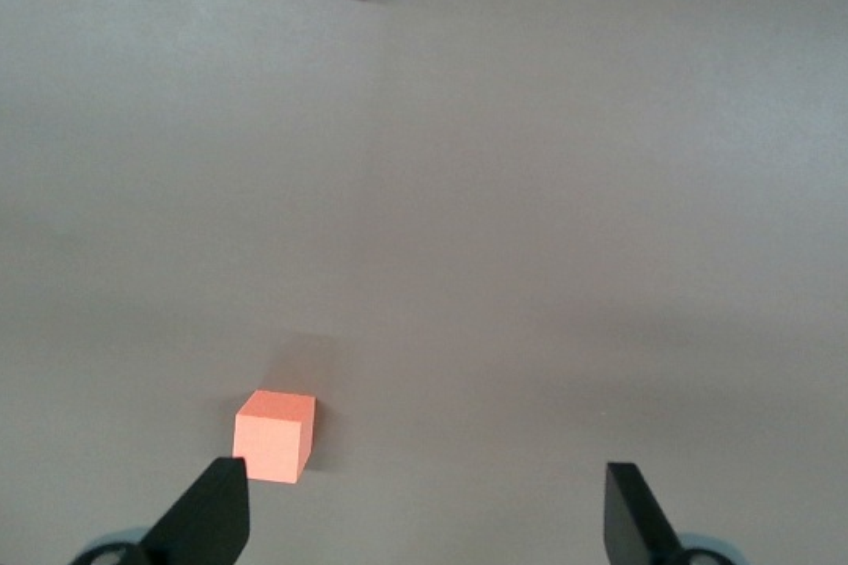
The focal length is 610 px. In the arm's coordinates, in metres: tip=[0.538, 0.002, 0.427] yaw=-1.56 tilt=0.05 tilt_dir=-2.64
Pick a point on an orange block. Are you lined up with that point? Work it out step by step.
Orange block: pixel (274, 422)
Going straight down, the gripper lands at: (444, 241)
Error right in the picture ~ -0.159 m
Error up in the picture ~ -0.157 m
Picture right, in the arm's axes = (cos(yaw), sin(yaw)) = (cos(-1.56), sin(-1.56)) = (0.011, -1.000)
Picture up, in the arm's axes = (-sin(yaw), cos(yaw)) = (1.000, 0.011)
Move = error right * picture right + error up * picture up = -0.159 * (0.011, -1.000) + (-0.157) * (1.000, 0.011) = (-0.159, 0.157) m
Goal = tip + move = (0.538, 0.002) + (-0.159, 0.157) = (0.379, 0.159) m
Distance to move = sqrt((-0.159)**2 + 0.157**2) = 0.223 m
Lined up (within 0.02 m)? 0.223 >= 0.02, so no
